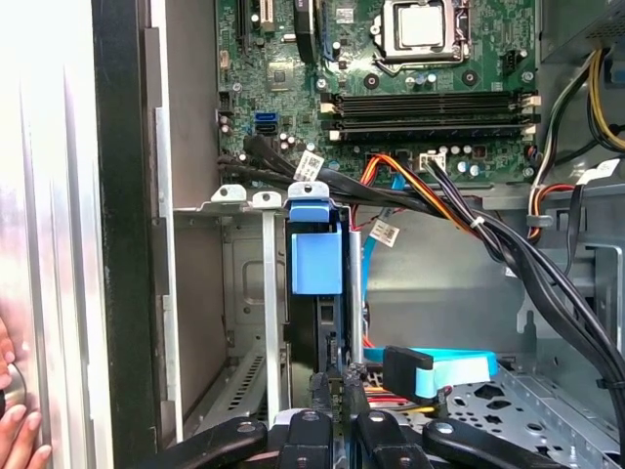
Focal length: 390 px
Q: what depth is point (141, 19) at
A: Somewhere near 14.9 centimeters.
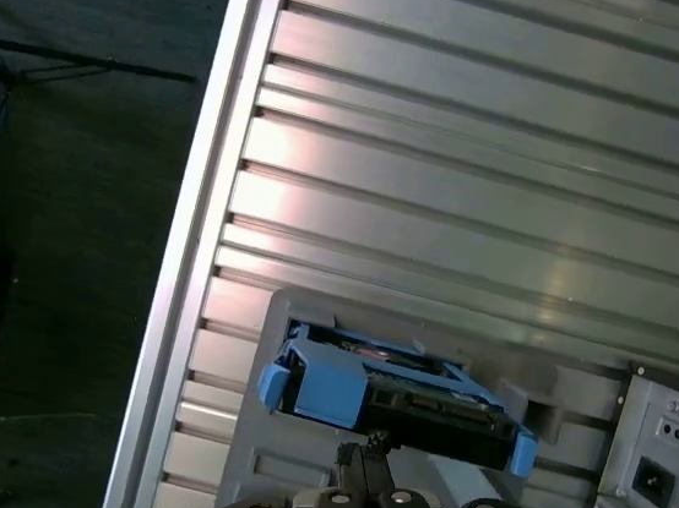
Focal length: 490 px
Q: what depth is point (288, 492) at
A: Somewhere near 33.9 centimeters.
